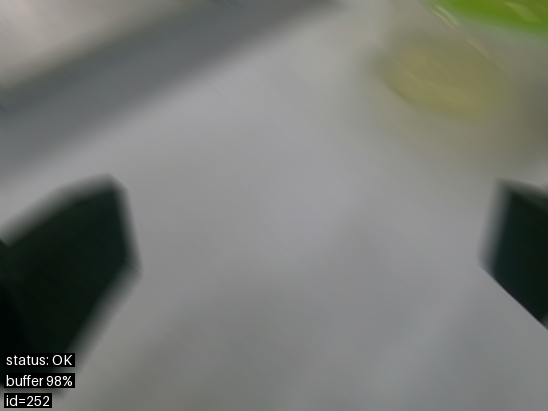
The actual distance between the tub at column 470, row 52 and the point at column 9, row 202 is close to 25cm.
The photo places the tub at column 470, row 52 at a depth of 22cm.
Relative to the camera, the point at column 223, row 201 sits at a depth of 16cm.
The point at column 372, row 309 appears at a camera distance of 14cm.
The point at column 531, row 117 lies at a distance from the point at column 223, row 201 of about 17cm.
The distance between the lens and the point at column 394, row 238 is 15cm.
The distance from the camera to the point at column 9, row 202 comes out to 15cm.
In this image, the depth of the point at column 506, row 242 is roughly 8cm.
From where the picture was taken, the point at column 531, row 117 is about 19cm away.
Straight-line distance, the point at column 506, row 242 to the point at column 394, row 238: 8cm.
